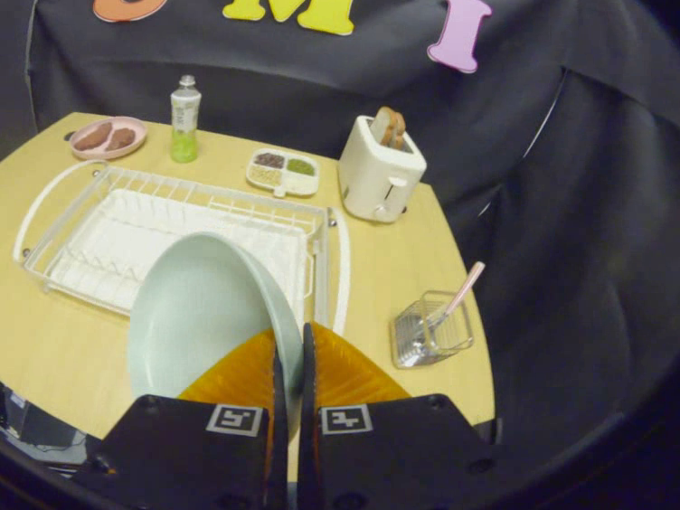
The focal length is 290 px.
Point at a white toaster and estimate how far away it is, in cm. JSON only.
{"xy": [380, 170], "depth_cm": 52.7}
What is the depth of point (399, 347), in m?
0.352
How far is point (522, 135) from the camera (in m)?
0.728
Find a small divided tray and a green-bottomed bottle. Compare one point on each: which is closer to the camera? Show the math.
Small divided tray: pixel (283, 172), depth ~ 67.5 cm
Green-bottomed bottle: pixel (184, 119), depth ~ 54.0 cm
Depths: 54.0 < 67.5
Closer to the camera: green-bottomed bottle
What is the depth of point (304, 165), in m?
0.721
